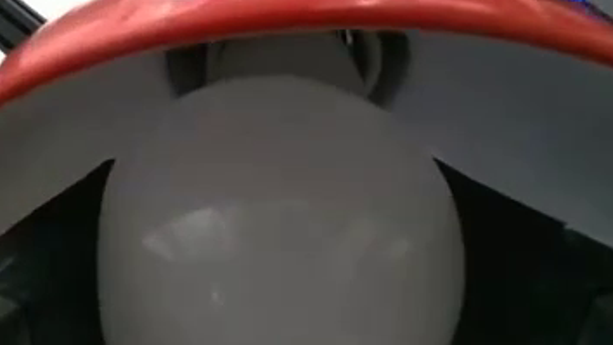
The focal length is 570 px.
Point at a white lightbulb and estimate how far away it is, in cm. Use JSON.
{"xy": [281, 248], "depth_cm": 7.1}
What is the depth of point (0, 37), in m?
0.45
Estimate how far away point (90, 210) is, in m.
0.08
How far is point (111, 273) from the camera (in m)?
0.08
